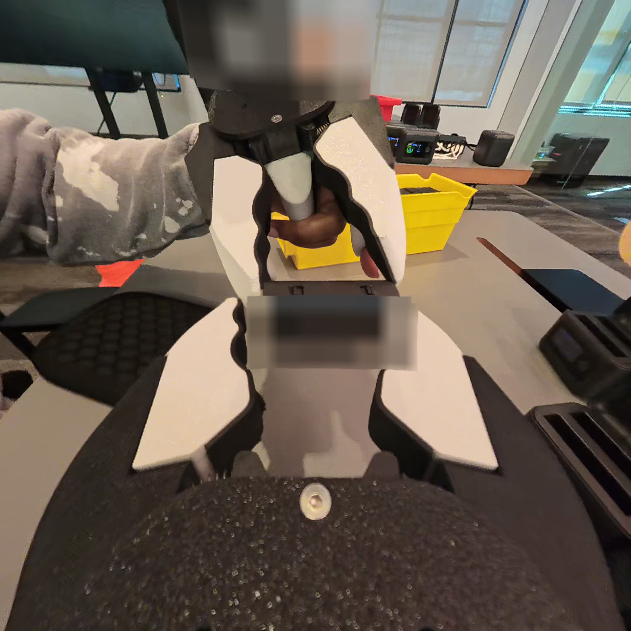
1. Need depth of the point at (627, 375) from the camera.
approx. 169 mm
2. Need depth of the yellow bin near (433, 208) from the camera.
approx. 396 mm
3. Need depth of the point at (503, 4) from the camera.
approx. 2784 mm
4. Need depth of the point at (9, 564) from the camera.
approx. 150 mm
5. Need depth of the point at (271, 614) from the camera.
approx. 38 mm
